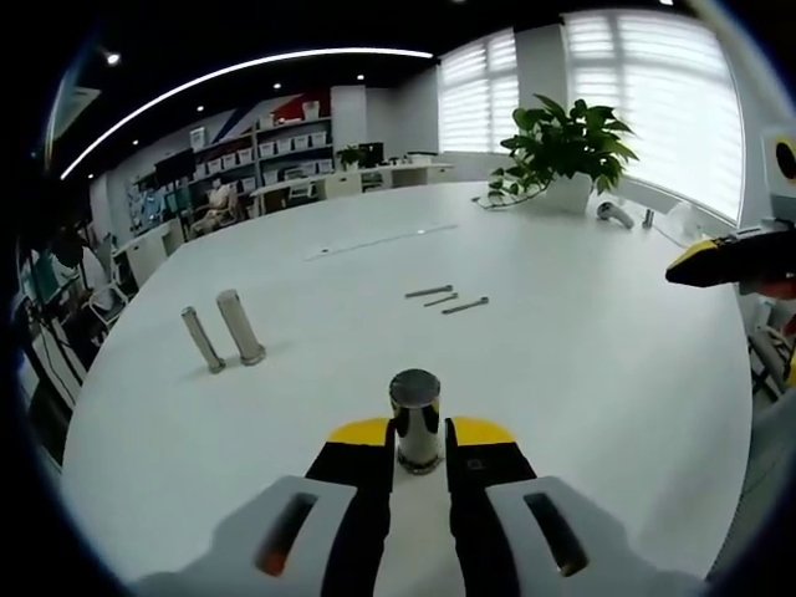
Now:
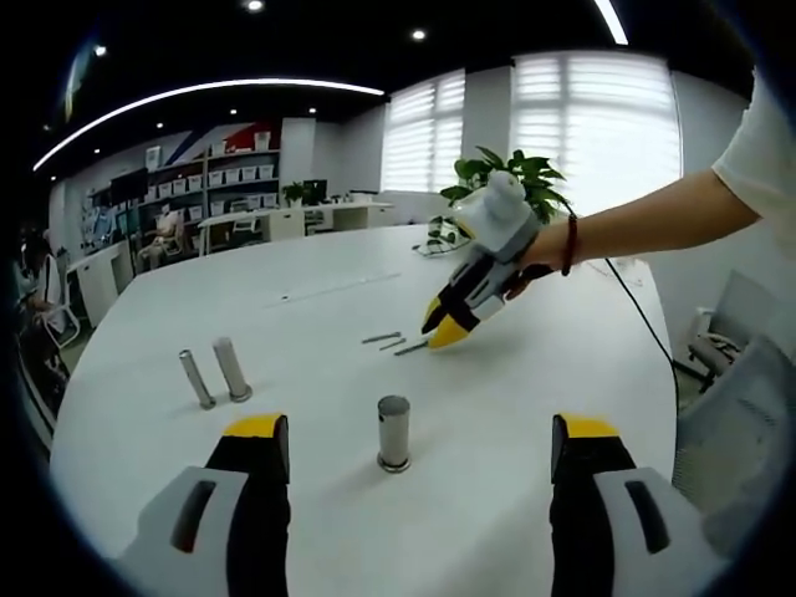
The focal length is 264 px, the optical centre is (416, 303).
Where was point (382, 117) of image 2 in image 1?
[434, 79]
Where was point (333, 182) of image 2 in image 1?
[390, 144]
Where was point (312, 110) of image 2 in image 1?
[361, 76]
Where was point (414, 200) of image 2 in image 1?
[475, 161]
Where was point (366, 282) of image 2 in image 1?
[418, 234]
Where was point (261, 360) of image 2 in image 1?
[286, 317]
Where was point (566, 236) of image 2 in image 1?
moved
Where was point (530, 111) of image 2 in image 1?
[586, 69]
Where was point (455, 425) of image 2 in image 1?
[510, 412]
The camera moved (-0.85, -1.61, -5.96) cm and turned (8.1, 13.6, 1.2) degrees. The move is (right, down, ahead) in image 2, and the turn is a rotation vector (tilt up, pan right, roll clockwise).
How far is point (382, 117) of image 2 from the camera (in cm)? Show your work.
Same point in image 1: (434, 79)
Lens distortion: too large to triangulate
Depth: about 364.0 cm
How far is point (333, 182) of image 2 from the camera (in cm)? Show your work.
Same point in image 1: (390, 144)
Lens distortion: too large to triangulate
Depth: about 489.6 cm
